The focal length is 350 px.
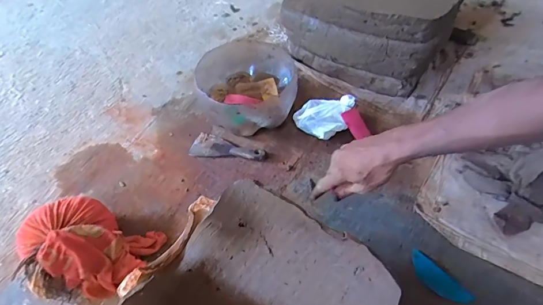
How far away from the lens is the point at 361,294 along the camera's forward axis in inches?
19.01

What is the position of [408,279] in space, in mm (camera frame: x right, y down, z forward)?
(249, 232, 631)

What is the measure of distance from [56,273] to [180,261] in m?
0.210

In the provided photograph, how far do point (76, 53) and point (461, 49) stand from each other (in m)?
1.150

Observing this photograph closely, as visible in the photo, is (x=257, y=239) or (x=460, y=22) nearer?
(x=257, y=239)

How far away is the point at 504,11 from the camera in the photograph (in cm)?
106.9

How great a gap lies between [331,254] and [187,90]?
63.4 cm

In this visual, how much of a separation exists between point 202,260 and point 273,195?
17.3 centimetres

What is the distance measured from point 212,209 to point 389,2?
914 mm

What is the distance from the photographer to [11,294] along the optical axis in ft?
2.105

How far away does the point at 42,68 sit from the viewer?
1.027 m

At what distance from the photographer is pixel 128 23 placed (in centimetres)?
115.2

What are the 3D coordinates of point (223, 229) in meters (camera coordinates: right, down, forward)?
(-0.078, 0.125, 0.562)

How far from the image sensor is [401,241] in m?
0.681

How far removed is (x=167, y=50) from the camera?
3.480 feet

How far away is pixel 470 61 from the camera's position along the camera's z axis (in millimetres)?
971

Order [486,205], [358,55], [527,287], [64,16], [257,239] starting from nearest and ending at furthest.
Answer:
[257,239]
[527,287]
[486,205]
[358,55]
[64,16]

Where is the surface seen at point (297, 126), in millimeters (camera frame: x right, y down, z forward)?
(64, -63, 848)

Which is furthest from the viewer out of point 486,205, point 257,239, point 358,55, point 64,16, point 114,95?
point 64,16

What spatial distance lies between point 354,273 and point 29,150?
811 millimetres

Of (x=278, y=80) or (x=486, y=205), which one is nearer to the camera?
(x=486, y=205)

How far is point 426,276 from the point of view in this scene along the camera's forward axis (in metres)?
0.632
